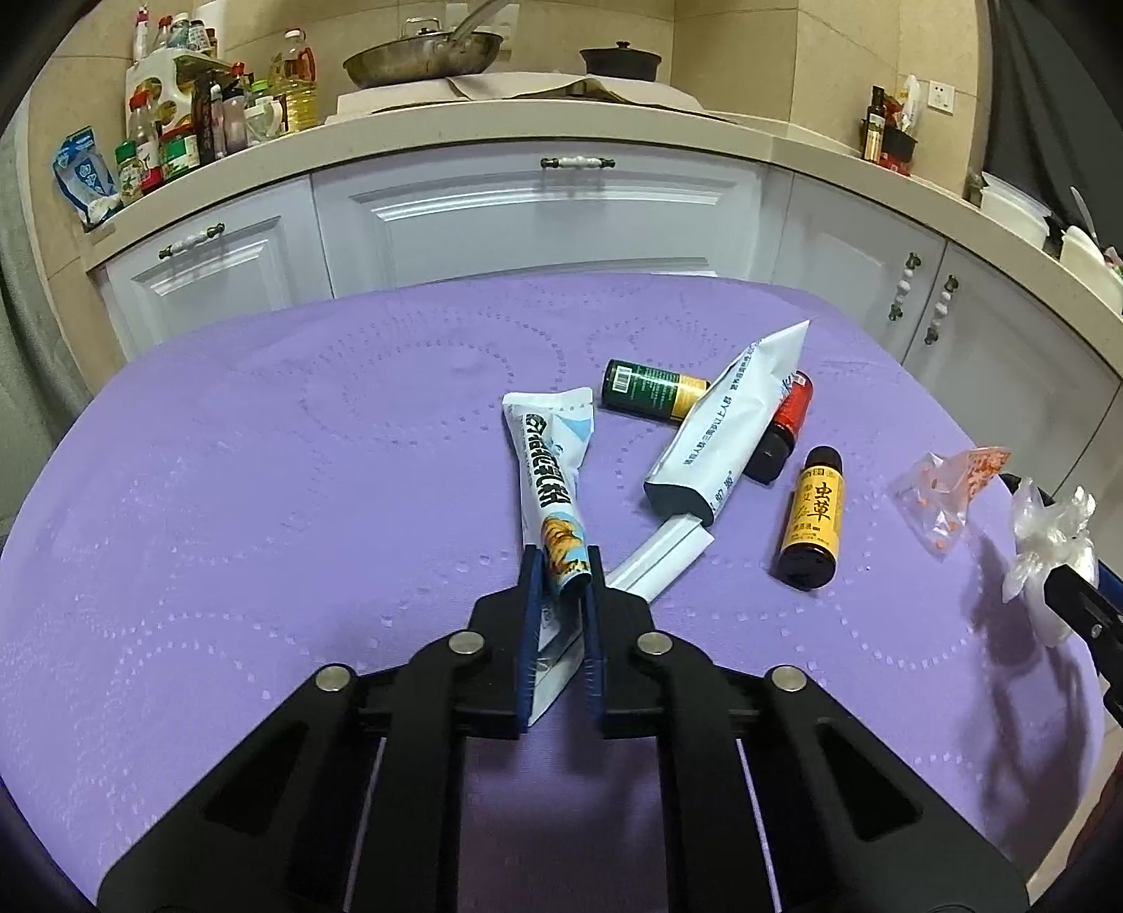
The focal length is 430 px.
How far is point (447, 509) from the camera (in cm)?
17.3
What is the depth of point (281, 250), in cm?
47.8
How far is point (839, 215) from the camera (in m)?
0.56
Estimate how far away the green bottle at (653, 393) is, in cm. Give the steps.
Physical span: about 2.6 cm
Endpoints: (648, 418), (659, 368)
Span in pixels = sqrt((659 - 648)^2 + (418 - 368)^2) = 51 px
Depth = focal length * physical span / span in pixels = 430 * 2.6 / 51 = 21.9 cm
